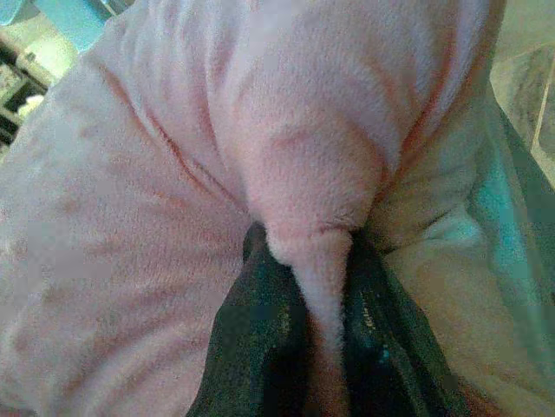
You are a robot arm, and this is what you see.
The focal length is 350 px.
the point at (399, 294) camera distance: 6.4 centimetres
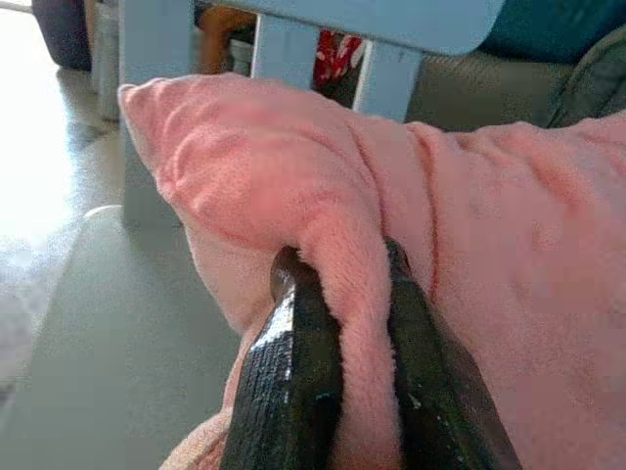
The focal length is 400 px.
the point at (412, 63) camera distance: 31.4 centimetres
